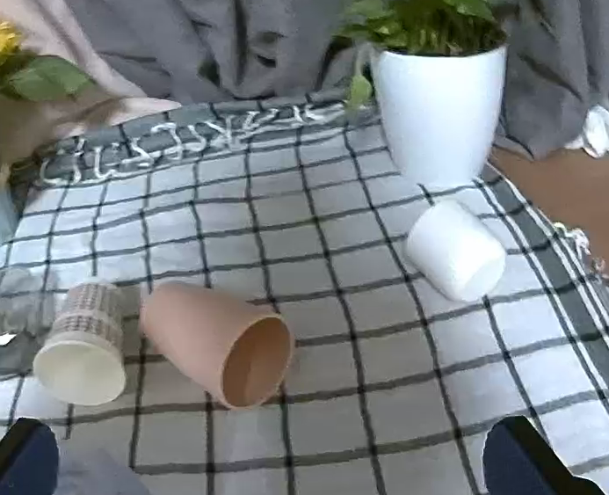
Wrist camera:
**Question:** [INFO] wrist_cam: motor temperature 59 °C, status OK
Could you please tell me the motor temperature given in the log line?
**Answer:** 59 °C

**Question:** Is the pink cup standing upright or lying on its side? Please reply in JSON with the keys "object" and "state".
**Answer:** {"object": "pink cup", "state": "lying on its side"}

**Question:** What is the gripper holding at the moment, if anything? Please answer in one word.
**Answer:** Nothing

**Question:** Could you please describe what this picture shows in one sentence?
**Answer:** Several cups lie on a white cloth with a dark checked pattern, with a leafy plant in a white pot behind them and part of a yellow flower at the left edge.

**Question:** Depth to the small white cup seen at 455,251, please. (in inches) Format: JSON
**Answer:** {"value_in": 16.4}

**Question:** From the viewpoint of this shot, is the surface at 143,411 under 10 in away? Format: JSON
**Answer:** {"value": false}

**Question:** how about the white potted plant seen at 439,105, is it farther than 10 in from the camera
Format: JSON
**Answer:** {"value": true}

